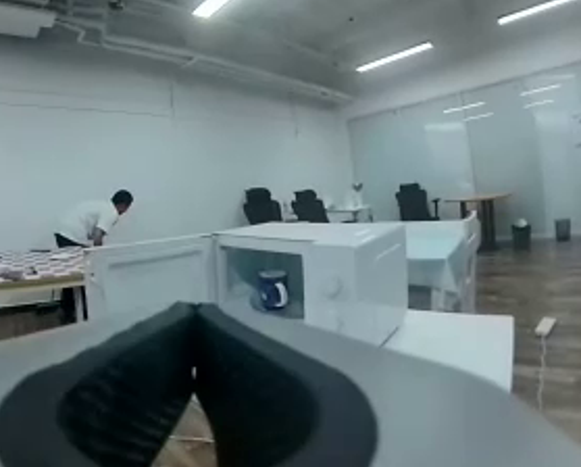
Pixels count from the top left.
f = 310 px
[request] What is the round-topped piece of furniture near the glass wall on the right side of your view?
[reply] A wooden table
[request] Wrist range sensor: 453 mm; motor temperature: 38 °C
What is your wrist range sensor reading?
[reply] 453 mm
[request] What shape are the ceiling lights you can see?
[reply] Long and straight
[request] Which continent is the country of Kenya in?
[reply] Kenya is in Africa.
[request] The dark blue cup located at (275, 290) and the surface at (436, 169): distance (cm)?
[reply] 573 centimetres
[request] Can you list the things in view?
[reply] Microwave, mug, person, office chairs, tables, bins, ceiling lights
